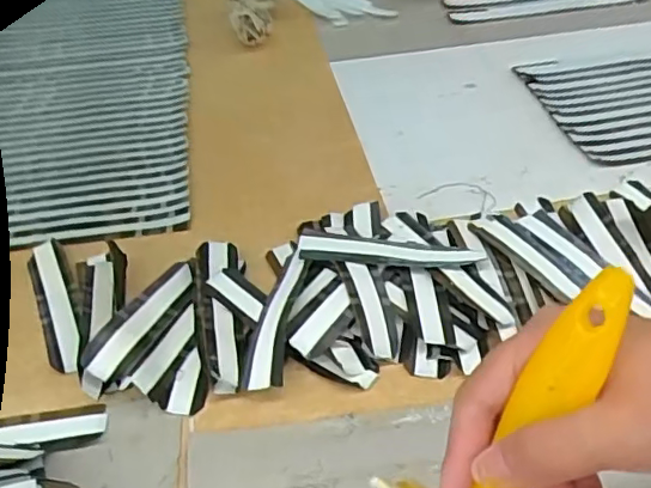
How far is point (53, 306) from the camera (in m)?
0.498
